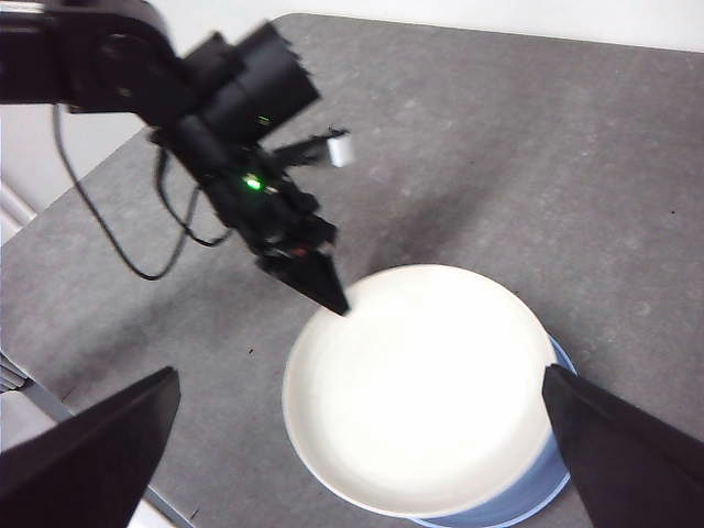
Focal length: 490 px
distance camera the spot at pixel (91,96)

Its depth is about 28.8 centimeters.

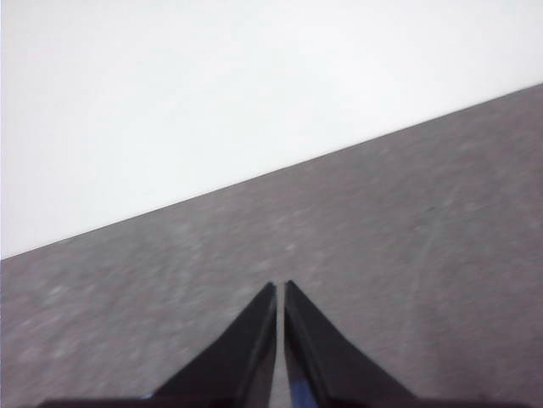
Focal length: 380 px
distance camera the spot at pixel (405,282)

Its depth is about 39.5 centimeters.

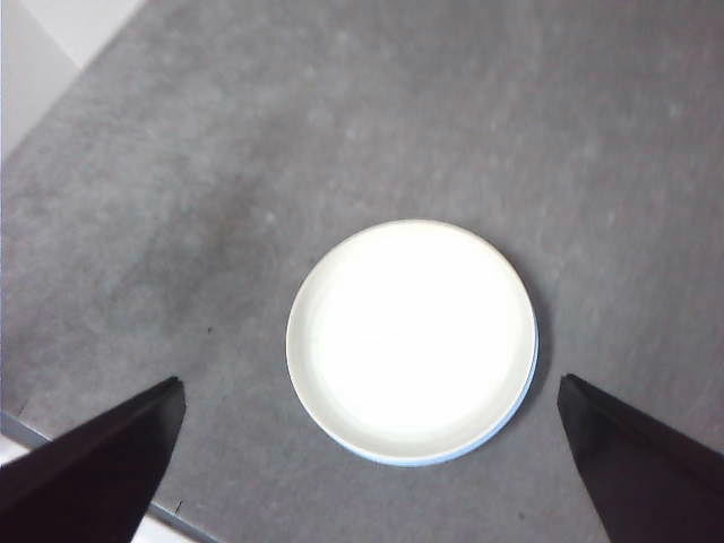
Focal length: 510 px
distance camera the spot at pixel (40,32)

Its depth is about 124.4 centimeters.

